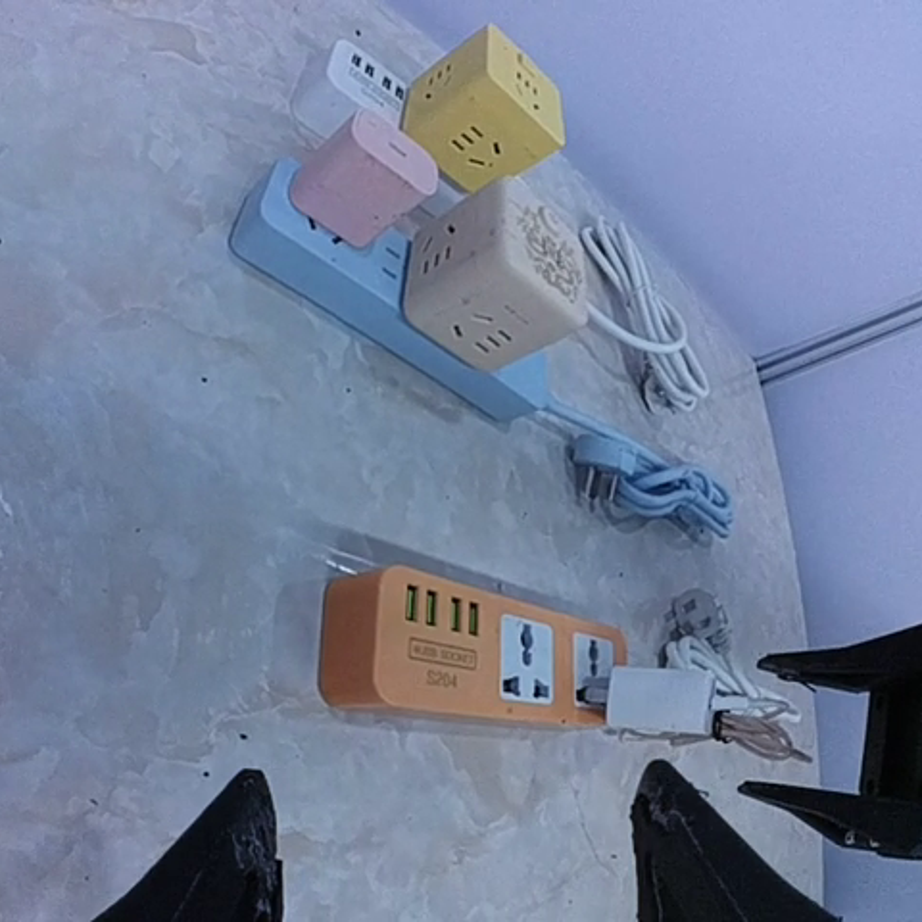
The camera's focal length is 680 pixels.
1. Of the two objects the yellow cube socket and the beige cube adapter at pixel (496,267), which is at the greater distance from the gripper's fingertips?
the yellow cube socket
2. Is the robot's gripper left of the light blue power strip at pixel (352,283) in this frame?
no
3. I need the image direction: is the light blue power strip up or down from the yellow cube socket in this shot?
down
